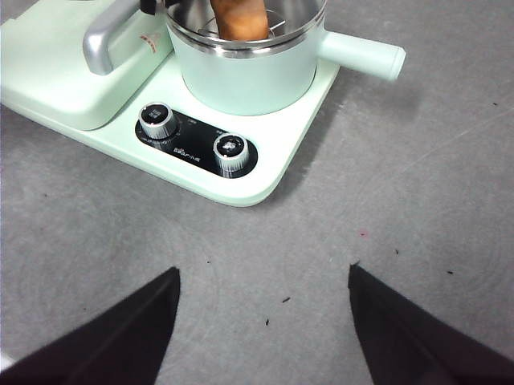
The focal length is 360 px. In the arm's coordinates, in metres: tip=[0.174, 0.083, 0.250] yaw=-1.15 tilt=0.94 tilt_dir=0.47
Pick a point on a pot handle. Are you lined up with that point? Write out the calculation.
Pot handle: at (368, 56)
Where the gripper would land if it went straight down: (278, 367)
Error right in the image ≈ 0.090 m
Error up in the image ≈ 0.249 m
Image right, in the arm's axes = (cos(yaw), sin(yaw)) = (cos(-1.15), sin(-1.15)) = (0.408, -0.913)
Image up, in the arm's axes = (-sin(yaw), cos(yaw)) = (0.913, 0.408)
Move = error right × image right + error up × image up = 0.090 × (0.408, -0.913) + 0.249 × (0.913, 0.408) = (0.264, 0.019) m
New position = tip + move = (0.174, 0.083) + (0.264, 0.019) = (0.438, 0.102) m
Distance to move = √(0.264² + 0.019²) = 0.265 m
Lined up (within 0.02 m)? 0.265 ≥ 0.02, so no
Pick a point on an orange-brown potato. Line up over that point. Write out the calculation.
Orange-brown potato: at (242, 19)
Where the gripper would land if it went straight down: (278, 367)
Error right in the image ≈ -0.028 m
Error up in the image ≈ 0.276 m
Image right, in the arm's axes = (cos(yaw), sin(yaw)) = (cos(-1.15), sin(-1.15)) = (0.408, -0.913)
Image up, in the arm's axes = (-sin(yaw), cos(yaw)) = (0.913, 0.408)
Move = error right × image right + error up × image up = -0.028 × (0.408, -0.913) + 0.276 × (0.913, 0.408) = (0.241, 0.138) m
New position = tip + move = (0.174, 0.083) + (0.241, 0.138) = (0.415, 0.221) m
Distance to move = √(0.241² + 0.138²) = 0.278 m
Already lined up (within 0.02 m)? 0.278 ≥ 0.02, so no
